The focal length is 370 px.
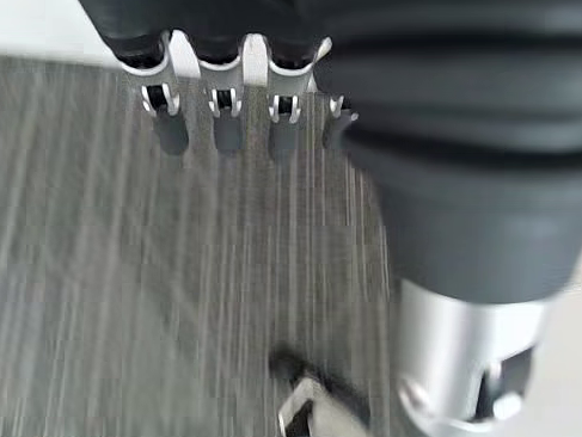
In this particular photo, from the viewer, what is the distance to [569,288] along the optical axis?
0.45 m

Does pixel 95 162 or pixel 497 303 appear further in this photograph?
pixel 95 162

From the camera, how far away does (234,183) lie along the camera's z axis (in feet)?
2.28

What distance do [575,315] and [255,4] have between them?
52.5 centimetres

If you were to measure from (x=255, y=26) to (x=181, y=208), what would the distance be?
616 mm

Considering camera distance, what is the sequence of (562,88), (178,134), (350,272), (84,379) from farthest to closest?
(350,272)
(84,379)
(178,134)
(562,88)

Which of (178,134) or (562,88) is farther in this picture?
(178,134)

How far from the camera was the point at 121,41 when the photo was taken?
0.320 ft

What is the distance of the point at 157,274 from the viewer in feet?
2.06

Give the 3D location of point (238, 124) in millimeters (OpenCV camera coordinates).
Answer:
(-25, -43, 171)

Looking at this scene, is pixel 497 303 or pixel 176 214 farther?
pixel 176 214

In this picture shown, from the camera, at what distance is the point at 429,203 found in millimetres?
49

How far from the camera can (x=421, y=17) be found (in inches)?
1.82

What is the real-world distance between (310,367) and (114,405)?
0.32m

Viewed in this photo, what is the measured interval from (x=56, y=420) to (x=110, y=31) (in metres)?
0.66

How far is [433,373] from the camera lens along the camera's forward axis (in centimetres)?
5.8

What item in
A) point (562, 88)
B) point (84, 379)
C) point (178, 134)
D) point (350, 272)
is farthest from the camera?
point (350, 272)

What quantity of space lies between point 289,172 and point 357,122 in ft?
2.19

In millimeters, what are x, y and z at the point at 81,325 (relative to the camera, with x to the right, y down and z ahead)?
(-336, 171, 588)

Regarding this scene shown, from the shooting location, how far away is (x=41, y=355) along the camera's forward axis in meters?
0.57

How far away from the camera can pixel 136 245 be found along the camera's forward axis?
2.079ft

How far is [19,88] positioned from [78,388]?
20.68 inches

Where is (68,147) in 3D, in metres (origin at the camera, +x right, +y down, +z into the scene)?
(-0.391, -0.125, 0.650)
